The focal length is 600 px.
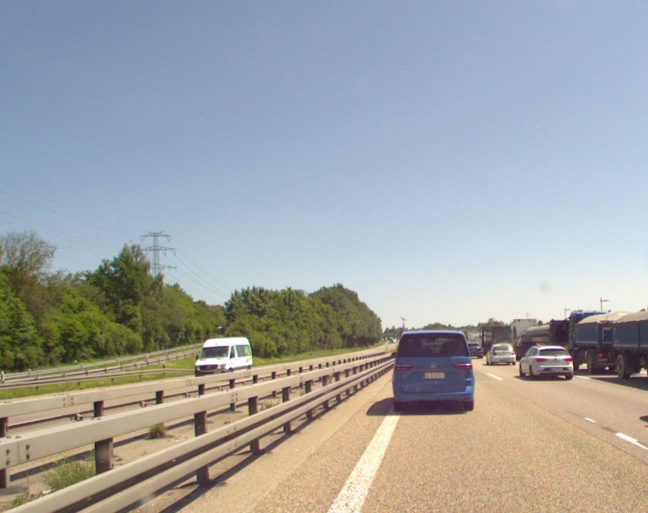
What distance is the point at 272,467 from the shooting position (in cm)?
758

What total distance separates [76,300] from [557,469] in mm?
81632

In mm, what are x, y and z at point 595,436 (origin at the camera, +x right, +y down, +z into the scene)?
(4394, 2831, 8758)

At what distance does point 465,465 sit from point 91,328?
3027 inches

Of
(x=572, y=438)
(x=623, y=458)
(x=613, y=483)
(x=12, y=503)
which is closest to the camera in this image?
(x=613, y=483)

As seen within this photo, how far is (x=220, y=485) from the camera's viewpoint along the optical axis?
6.65 meters

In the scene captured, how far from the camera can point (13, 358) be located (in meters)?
61.1

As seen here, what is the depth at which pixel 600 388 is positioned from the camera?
59.2 ft

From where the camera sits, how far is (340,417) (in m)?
12.7

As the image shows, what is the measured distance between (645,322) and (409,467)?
55.7 ft

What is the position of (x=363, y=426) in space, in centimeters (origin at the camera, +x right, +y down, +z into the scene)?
(80, 317, 1098)

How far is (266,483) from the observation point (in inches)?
263

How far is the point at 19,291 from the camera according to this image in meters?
68.9

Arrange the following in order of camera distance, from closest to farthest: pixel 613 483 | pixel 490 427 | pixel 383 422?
1. pixel 613 483
2. pixel 490 427
3. pixel 383 422

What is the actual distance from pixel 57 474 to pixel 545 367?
1987 centimetres

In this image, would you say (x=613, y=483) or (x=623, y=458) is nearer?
(x=613, y=483)

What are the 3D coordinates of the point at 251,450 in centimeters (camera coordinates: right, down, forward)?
(-100, 279, 866)

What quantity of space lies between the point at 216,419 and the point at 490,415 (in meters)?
6.12

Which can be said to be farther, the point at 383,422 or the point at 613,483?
the point at 383,422

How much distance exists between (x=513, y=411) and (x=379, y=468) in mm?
6664

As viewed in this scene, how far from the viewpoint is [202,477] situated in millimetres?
6767

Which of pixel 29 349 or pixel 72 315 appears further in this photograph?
pixel 72 315

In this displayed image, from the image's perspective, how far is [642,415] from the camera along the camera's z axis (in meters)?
11.0
